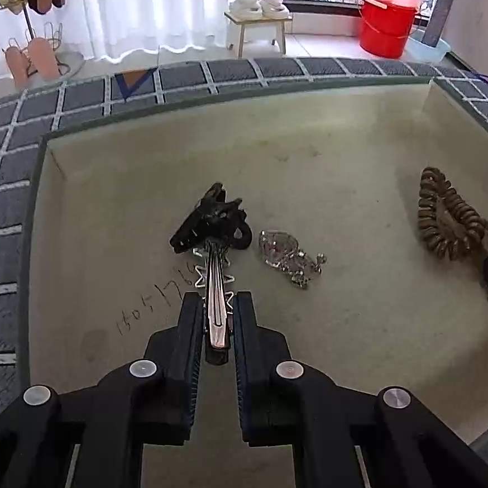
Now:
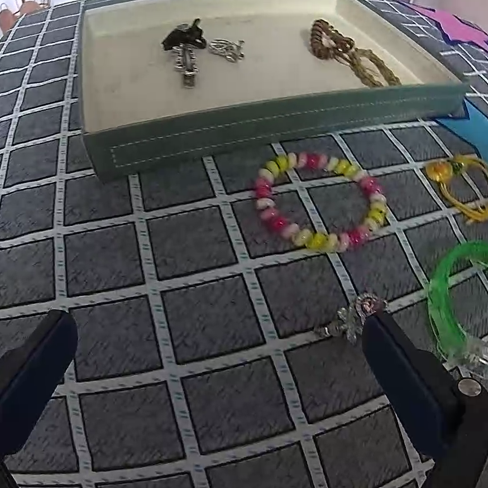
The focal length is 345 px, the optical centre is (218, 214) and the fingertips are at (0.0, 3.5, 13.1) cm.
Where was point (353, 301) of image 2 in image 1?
out of view
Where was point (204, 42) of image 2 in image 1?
[246, 234]
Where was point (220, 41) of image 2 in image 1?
[276, 235]
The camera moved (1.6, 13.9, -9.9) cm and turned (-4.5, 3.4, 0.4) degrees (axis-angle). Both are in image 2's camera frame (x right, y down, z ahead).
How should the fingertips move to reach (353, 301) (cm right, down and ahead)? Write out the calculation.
Match in image 1: out of view, so can't triangulate
Estimated depth ≈ 14.4 cm
Right of the camera ≈ 6.1 cm
Down from the camera ≈ 4.0 cm
From the fingertips = (right, down, depth) - fingertips = (6.1, 4.0, 14.4) - (0.0, 3.5, 13.1) = (6.1, 0.5, 1.3) cm
Between the fingers? no
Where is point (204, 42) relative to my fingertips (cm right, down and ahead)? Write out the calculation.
Match in image 1: (246, 234)
Lens distortion: too large to triangulate
Estimated depth ≈ 26.3 cm
Right of the camera ≈ -1.2 cm
Down from the camera ≈ -14.4 cm
From the fingertips = (right, down, depth) - fingertips = (-1.2, -14.4, 26.3) - (0.0, 3.5, 13.1) = (-1.2, -17.9, 13.2) cm
Between the fingers? no
